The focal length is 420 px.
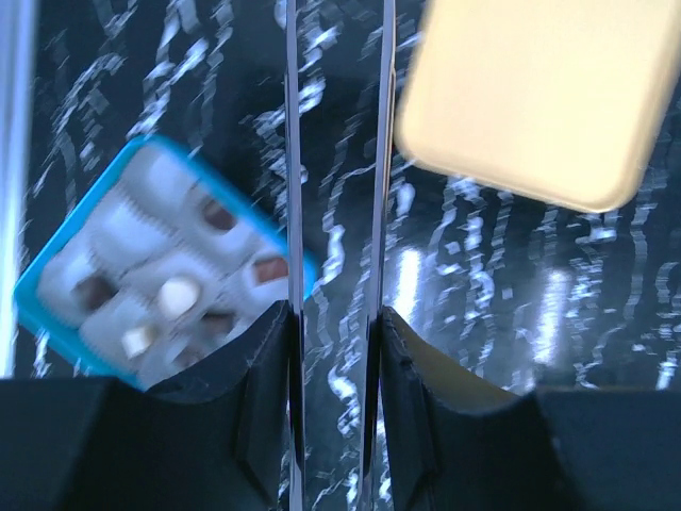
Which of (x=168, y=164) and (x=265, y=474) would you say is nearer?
(x=265, y=474)

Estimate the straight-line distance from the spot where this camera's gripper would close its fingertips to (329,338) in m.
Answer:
0.253

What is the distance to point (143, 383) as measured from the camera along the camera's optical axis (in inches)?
14.50

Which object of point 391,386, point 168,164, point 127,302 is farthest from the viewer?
point 127,302

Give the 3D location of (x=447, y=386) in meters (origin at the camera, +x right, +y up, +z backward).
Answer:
(0.019, -0.023, -0.075)

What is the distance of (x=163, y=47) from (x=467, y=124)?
0.912 ft

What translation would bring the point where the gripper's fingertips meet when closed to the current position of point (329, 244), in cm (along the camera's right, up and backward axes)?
(-1.0, 3.3, -23.6)

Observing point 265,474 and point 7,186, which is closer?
point 265,474

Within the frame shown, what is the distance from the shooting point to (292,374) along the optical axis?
0.136 meters

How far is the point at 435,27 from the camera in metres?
0.359

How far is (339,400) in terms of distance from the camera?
40.4 centimetres

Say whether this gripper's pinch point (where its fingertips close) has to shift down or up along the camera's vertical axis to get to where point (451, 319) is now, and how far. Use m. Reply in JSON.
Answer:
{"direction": "down", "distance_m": 0.038}

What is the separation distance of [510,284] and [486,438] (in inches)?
14.69

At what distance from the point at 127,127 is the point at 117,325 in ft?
0.579

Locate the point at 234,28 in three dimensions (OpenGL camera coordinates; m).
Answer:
(-0.094, 0.203, -0.361)

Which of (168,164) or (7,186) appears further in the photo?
(7,186)

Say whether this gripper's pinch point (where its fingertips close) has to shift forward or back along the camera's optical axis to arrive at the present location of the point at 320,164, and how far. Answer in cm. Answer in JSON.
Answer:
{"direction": "forward", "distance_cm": 22.7}

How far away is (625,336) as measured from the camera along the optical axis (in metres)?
0.400

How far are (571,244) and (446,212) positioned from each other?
0.124 m

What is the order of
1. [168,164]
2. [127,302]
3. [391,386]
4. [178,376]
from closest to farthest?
[178,376], [391,386], [168,164], [127,302]

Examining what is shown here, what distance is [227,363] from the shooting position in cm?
8.8

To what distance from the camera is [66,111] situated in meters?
0.367

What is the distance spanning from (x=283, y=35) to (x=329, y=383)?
1.055ft

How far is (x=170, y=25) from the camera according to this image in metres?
0.360

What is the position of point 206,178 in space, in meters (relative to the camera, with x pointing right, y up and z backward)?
(-0.106, 0.063, -0.324)

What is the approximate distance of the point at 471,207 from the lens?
0.382m

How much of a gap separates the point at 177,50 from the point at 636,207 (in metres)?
0.443
